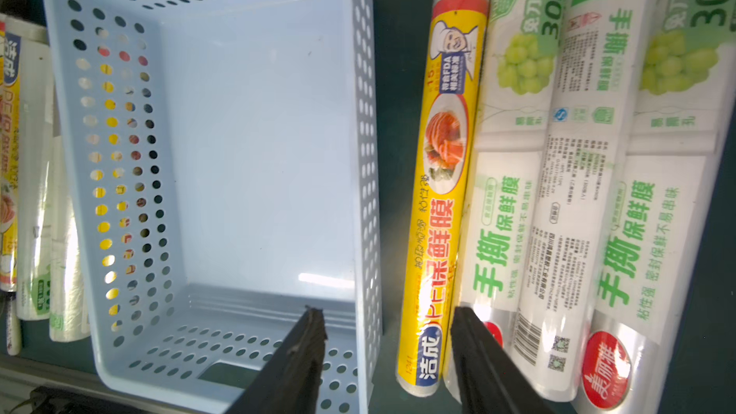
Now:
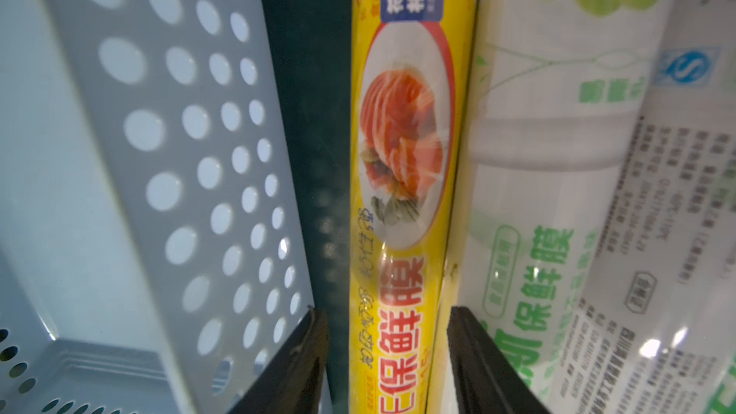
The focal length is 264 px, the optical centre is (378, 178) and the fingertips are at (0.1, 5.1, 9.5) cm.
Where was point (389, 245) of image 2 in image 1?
[436, 192]
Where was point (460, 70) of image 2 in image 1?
[471, 113]
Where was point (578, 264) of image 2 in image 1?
[523, 196]
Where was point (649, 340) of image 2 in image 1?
[560, 236]
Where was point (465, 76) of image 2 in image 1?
[473, 115]
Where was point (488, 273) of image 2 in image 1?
[483, 202]
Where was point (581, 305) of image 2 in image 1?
[531, 225]
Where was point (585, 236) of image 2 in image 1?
[525, 182]
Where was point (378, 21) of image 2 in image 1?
[437, 93]
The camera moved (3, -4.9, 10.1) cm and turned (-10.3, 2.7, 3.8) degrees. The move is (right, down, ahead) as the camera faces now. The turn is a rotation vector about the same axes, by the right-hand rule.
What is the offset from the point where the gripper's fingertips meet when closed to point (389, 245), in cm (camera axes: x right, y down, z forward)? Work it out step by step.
Match in image 1: (436, 192)
Lens distortion: small
With the camera's turn undone = (436, 192) rotated by (10.3, -2.7, -3.8) degrees = (423, 141)
Shift in y = 141 - 245 = -104 px
Pixels from centre = 141 - 178 = -37 px
Depth = (focal length * move down - pixels from centre * move ahead) / shift = (264 * (-4.9) - (-37) * 10.1) / (-104) = (-1293.6 - (-373.7)) / (-104) = -919.9 / (-104) = 8.8 cm
Right of the camera = (x - centre x) * depth / focal length = (389 - 378) * 8.8 / 264 = 0.4 cm
Down from the camera = (y - centre y) * depth / focal length = (245 - 178) * 8.8 / 264 = 2.2 cm
Offset = (right, down, depth) - fingertips = (0.4, 2.2, 8.8) - (0.1, 5.1, 9.5) = (0.3, -2.9, -0.7) cm
If I closed now, would that point be between the fingertips? no
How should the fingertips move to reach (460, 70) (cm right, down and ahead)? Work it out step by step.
Match in image 1: (471, 113)
Lens distortion: small, but non-square pixels can throw off triangulation
Depth: about 7.9 cm
Right of the camera: about 2.5 cm
Down from the camera: about -3.0 cm
Offset = (right, down, depth) - fingertips = (2.5, -3.0, 7.9) - (0.1, 5.1, 9.5) = (2.4, -8.1, -1.6) cm
If I closed now, would that point be between the fingertips? no
